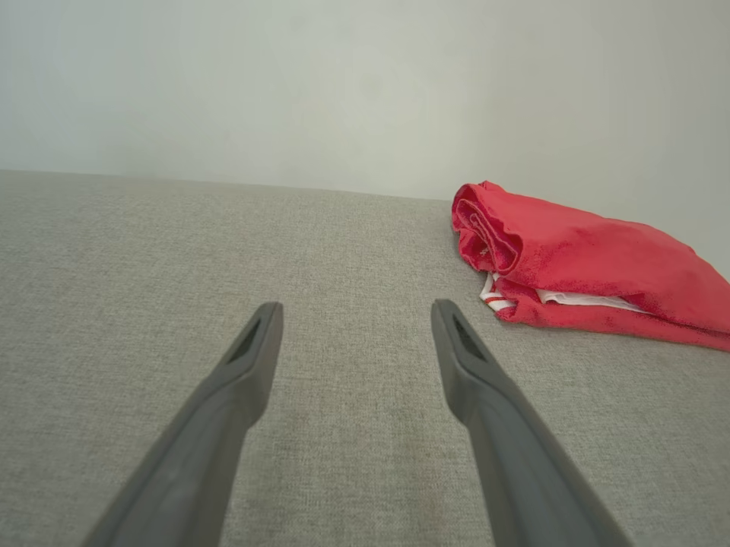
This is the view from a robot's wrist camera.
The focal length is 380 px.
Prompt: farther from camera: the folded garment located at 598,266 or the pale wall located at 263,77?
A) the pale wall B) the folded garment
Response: A

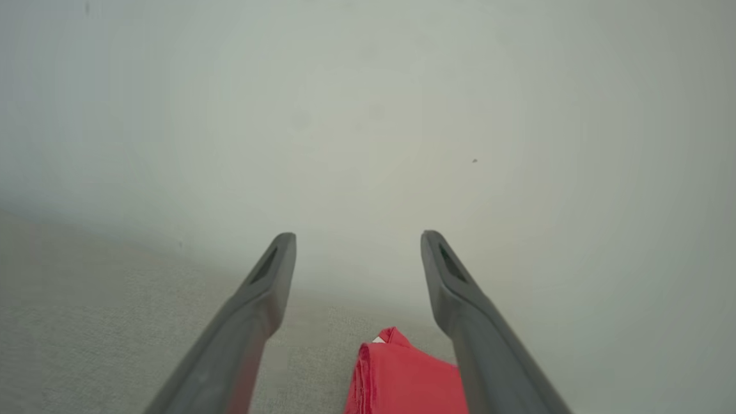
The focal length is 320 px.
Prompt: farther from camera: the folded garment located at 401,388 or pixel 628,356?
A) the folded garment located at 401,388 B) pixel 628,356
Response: B

